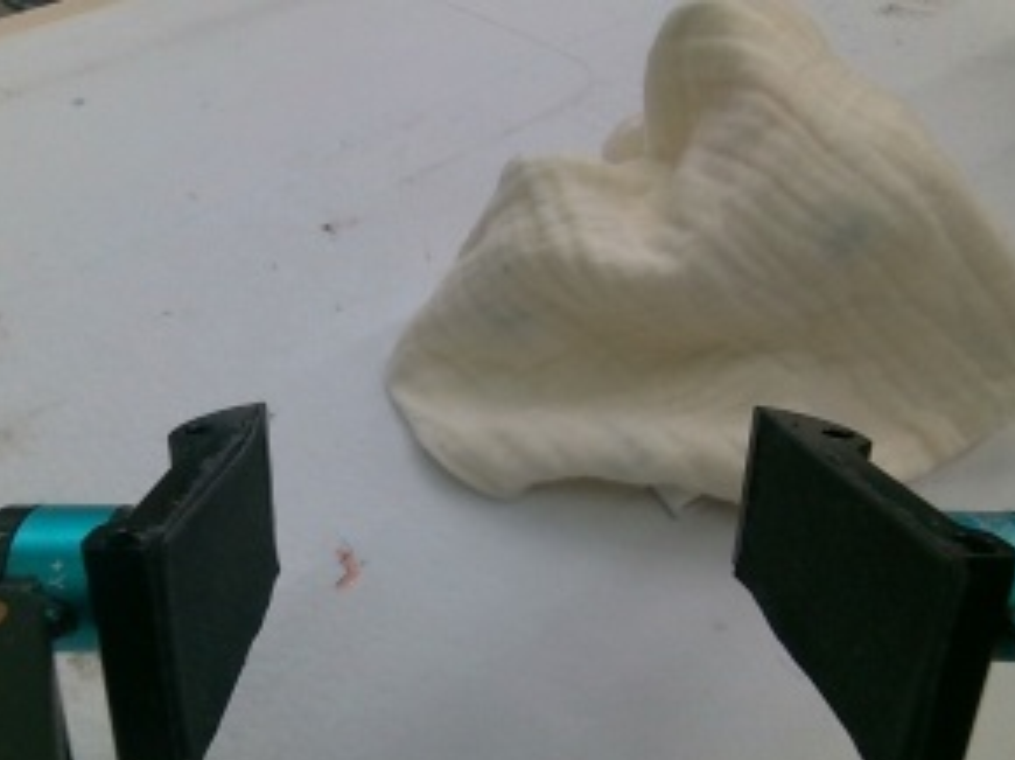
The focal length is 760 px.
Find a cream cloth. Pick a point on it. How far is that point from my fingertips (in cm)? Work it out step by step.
Where the fingertips would meet: pixel (499, 470), depth ≈ 11.4 cm
Cream cloth: pixel (764, 260), depth ≈ 17.6 cm
Ahead = object depth - fingertip depth = 17.6 - 11.4 = 6.2 cm
Right of the fingertips ≈ 6.7 cm
Down from the fingertips ≈ -4.5 cm
Distance = √(ahead² + right² + down²) = √(6.2² + 6.7² + (-4.5)²) = 10.2 cm
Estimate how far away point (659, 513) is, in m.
0.194
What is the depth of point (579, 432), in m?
0.192
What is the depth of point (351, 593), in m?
0.179
